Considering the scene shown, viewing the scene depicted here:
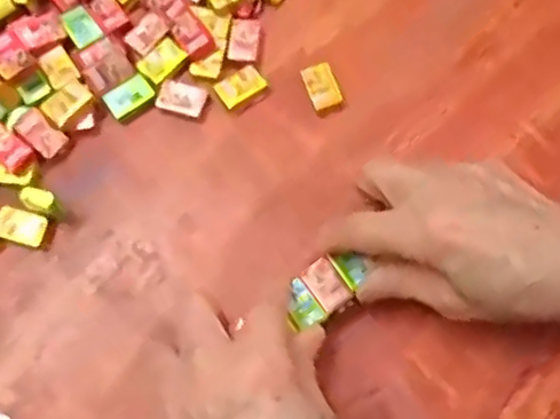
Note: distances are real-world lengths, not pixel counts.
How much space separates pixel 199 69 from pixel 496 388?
0.235m

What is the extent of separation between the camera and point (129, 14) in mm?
432

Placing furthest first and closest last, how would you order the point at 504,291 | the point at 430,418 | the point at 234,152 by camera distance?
the point at 234,152 > the point at 430,418 > the point at 504,291

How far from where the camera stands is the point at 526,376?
1.167ft

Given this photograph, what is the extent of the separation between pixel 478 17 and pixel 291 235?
0.562 ft

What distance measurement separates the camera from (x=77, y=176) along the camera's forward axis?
0.405 m

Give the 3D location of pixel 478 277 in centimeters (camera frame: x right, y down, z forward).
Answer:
(8.6, 2.9, 30.7)

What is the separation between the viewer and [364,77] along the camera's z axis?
16.31 inches

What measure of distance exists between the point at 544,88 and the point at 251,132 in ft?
0.546

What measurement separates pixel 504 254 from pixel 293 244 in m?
0.114

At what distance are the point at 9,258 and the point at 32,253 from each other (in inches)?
0.47

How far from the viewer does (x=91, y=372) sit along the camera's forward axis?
368mm

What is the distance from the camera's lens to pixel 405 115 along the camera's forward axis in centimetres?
40.5

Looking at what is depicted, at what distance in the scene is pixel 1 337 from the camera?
0.376 metres

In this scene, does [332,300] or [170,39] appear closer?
[332,300]

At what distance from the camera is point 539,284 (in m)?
0.302

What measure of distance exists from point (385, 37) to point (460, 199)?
14.2cm

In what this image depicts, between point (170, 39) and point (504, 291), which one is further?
point (170, 39)

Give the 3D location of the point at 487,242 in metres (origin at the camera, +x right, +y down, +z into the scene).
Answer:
(0.089, 0.014, 0.307)

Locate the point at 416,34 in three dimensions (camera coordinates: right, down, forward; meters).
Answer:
(0.079, -0.101, 0.423)

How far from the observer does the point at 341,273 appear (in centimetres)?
35.9

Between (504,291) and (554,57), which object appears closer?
(504,291)

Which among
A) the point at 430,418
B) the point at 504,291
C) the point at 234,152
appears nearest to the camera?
the point at 504,291
